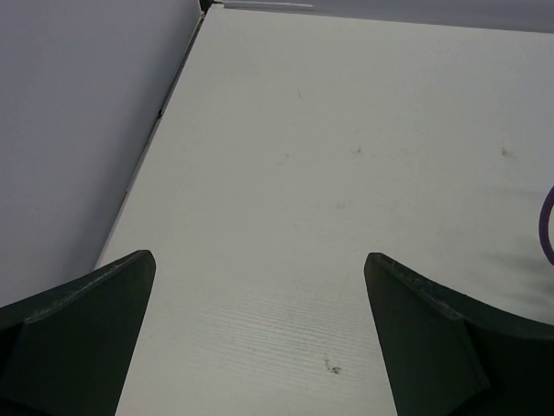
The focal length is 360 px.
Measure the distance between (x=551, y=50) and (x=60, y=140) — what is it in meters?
0.701

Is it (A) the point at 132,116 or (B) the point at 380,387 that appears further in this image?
(A) the point at 132,116

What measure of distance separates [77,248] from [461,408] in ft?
1.512

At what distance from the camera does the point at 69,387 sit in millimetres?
88

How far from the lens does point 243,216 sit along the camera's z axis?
44.3 centimetres

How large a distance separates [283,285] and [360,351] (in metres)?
0.105

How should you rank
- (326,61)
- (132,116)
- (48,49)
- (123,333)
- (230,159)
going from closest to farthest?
(123,333) → (48,49) → (230,159) → (132,116) → (326,61)

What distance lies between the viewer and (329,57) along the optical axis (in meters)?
0.574

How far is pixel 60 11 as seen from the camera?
36.9 centimetres

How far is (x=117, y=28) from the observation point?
0.466 metres

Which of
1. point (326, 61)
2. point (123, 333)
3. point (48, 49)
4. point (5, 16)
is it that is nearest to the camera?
point (123, 333)

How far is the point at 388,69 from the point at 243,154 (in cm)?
26.6

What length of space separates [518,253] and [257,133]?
13.95 inches

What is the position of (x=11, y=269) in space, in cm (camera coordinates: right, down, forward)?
(-26.5, 6.1, 34.9)

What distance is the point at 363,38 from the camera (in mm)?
592

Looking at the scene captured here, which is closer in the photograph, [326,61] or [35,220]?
[35,220]

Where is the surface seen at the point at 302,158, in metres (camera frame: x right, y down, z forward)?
(0.033, -0.066, 0.481)

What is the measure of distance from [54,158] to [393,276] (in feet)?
1.307

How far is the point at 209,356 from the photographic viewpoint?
0.366 m

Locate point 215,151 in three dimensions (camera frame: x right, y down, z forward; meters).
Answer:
(-0.085, -0.077, 0.494)

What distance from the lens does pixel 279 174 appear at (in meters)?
0.471

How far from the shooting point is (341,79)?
21.61 inches

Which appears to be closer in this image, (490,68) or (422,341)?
(422,341)
